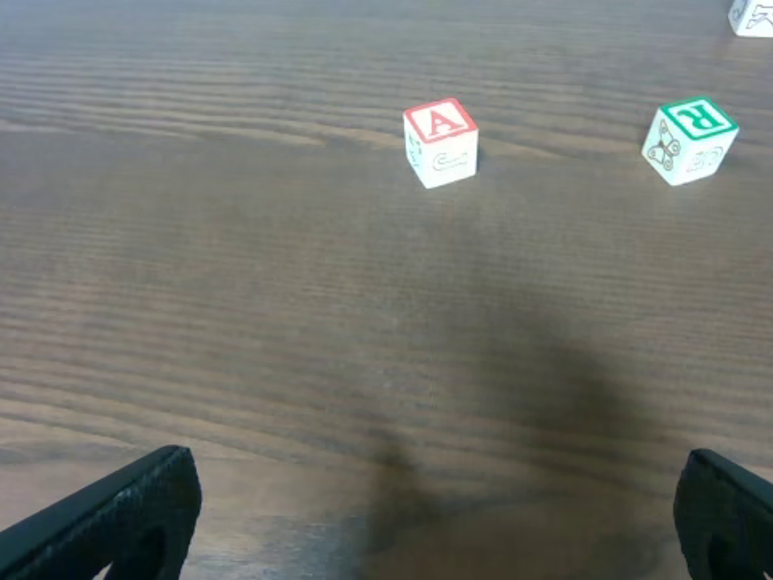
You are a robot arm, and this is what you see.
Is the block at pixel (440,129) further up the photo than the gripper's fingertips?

yes

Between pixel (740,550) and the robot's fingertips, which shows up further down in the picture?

pixel (740,550)

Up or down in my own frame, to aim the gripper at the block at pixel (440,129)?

up

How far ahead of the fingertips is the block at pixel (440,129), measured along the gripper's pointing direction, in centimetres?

19.6

